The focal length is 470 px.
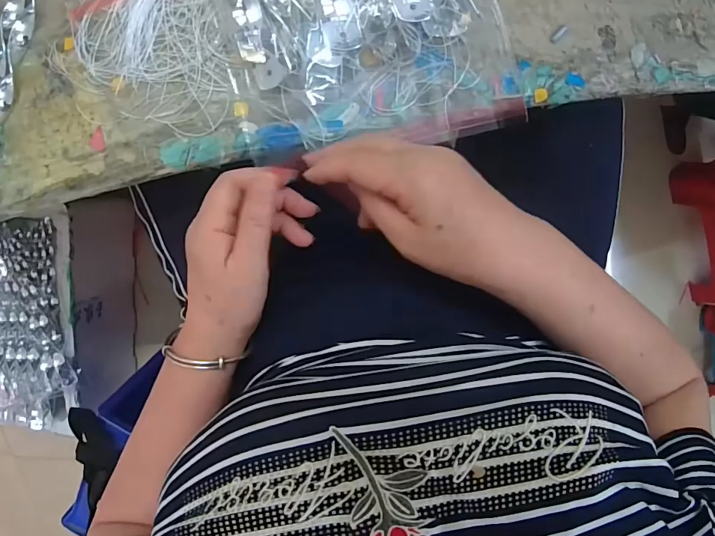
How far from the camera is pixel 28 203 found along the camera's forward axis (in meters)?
0.30

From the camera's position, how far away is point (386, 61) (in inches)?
11.73

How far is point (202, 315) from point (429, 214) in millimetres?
153

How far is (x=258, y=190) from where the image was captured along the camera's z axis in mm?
269

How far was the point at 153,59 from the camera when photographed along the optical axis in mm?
291

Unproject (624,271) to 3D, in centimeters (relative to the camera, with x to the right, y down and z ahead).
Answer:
(65.3, 1.4, 98.5)

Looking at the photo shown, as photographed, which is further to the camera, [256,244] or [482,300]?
[482,300]

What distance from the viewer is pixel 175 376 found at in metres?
0.29

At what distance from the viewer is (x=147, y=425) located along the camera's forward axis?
29.4cm

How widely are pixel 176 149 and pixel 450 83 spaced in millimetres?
204

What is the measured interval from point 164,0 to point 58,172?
16.0cm

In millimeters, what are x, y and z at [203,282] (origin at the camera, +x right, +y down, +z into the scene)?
(-94, 9, 275)

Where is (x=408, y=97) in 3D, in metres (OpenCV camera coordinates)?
(0.040, -0.117, 0.309)

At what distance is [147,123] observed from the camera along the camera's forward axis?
301mm

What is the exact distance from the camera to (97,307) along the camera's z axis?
766 millimetres

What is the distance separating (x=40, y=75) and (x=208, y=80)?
0.490ft

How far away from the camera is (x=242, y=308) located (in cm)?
28.1

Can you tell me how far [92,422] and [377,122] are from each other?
0.48 meters

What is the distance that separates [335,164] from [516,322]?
15.5 cm
